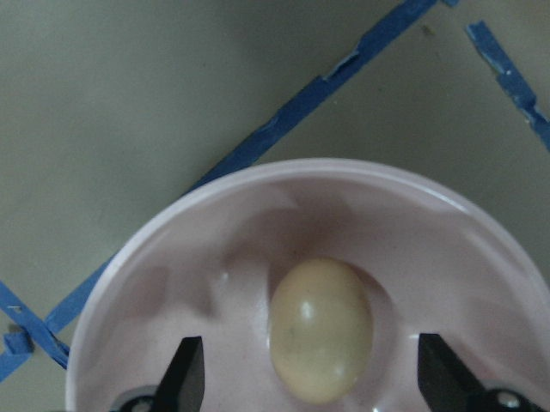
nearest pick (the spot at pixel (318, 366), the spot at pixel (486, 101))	spot at pixel (318, 366)
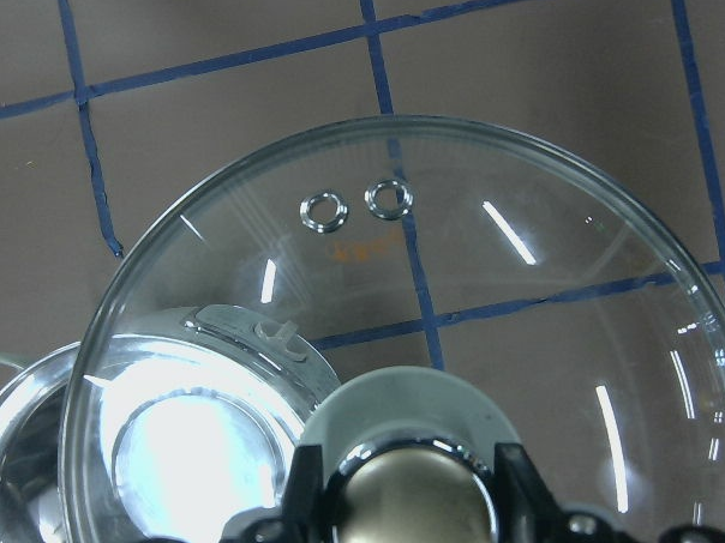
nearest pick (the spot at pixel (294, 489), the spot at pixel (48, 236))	spot at pixel (294, 489)
